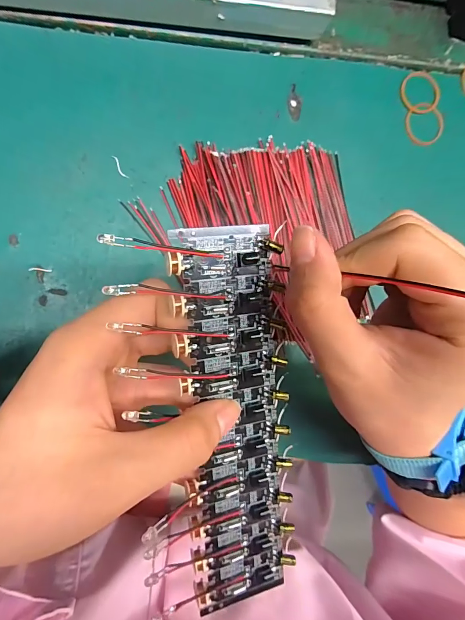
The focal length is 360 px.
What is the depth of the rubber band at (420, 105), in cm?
27.9
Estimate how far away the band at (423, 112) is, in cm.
27.9
